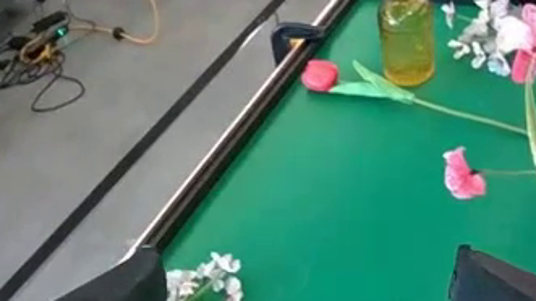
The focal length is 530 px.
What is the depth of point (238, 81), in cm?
218.6
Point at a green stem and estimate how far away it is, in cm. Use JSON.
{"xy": [433, 107], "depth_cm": 61.7}
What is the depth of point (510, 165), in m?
0.54
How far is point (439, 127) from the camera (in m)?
0.60
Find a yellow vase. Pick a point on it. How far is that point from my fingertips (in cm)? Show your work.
Where the fingertips would meet: pixel (312, 271), depth ≈ 11.0 cm
Yellow vase: pixel (405, 12), depth ≈ 59.5 cm
Ahead = object depth - fingertip depth = 59.5 - 11.0 = 48.5 cm
Right of the fingertips ≈ 15.1 cm
Down from the fingertips ≈ -21.0 cm
Total distance = sqrt(ahead^2 + right^2 + down^2) = sqrt(48.5^2 + 15.1^2 + (-21.0)^2) = 55.0 cm
